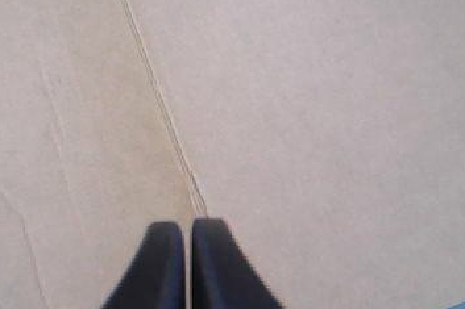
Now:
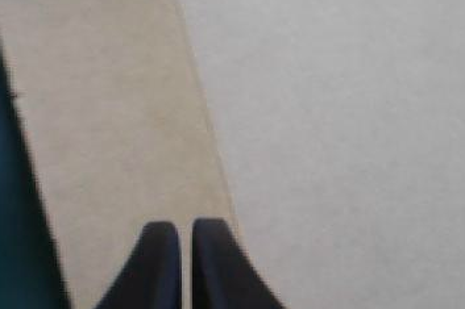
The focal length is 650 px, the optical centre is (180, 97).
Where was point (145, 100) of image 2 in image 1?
[75, 39]
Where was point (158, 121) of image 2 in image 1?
[90, 56]
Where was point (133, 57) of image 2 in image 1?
[63, 6]
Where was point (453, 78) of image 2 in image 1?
out of view
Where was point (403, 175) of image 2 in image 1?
[369, 81]
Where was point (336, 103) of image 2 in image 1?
[283, 24]
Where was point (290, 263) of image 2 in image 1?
[248, 179]
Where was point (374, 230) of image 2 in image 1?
[342, 139]
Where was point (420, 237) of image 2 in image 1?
[399, 140]
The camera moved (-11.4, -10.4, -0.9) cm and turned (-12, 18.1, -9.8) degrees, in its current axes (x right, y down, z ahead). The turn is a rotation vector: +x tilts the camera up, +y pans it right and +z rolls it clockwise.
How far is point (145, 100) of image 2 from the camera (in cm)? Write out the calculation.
Match in image 1: (75, 39)
Lens distortion: small
Without the rotation = (75, 39) rotated by (12, -18.1, 9.8) degrees = (-139, -158)
Parallax in x = -139 - 145 = -284 px
Pixels from centre = -139 - 180 = -319 px
Depth = (focal length * move right - pixels from centre * move ahead) / parallax = (650 * (-11.4) - (-319) * (-0.9)) / (-284) = (-7410 - 287.1) / (-284) = -7697.1 / (-284) = 27.1 cm
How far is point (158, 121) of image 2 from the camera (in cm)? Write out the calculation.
Match in image 1: (90, 56)
Lens distortion: small
Without the rotation = (90, 56) rotated by (12, -18.1, 9.8) degrees = (-123, -133)
Parallax in x = -123 - 158 = -281 px
Pixels from centre = -123 - 180 = -303 px
Depth = (focal length * move right - pixels from centre * move ahead) / parallax = (650 * (-11.4) - (-303) * (-0.9)) / (-281) = (-7410 - 272.7) / (-281) = -7682.7 / (-281) = 27.3 cm
